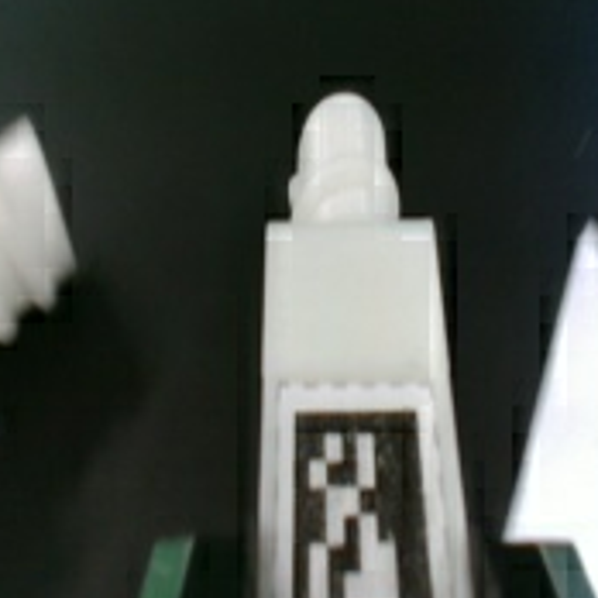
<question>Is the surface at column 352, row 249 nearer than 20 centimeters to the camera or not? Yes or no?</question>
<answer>Yes</answer>
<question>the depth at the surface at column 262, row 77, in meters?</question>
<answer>0.171 meters</answer>
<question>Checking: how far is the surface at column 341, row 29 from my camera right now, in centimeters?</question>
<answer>17.9 centimeters</answer>
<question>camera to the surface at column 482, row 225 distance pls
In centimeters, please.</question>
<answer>15.1 centimeters</answer>
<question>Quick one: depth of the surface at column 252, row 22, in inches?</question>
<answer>7.1 inches</answer>
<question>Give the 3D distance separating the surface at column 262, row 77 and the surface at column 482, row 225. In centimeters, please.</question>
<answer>7.2 centimeters</answer>
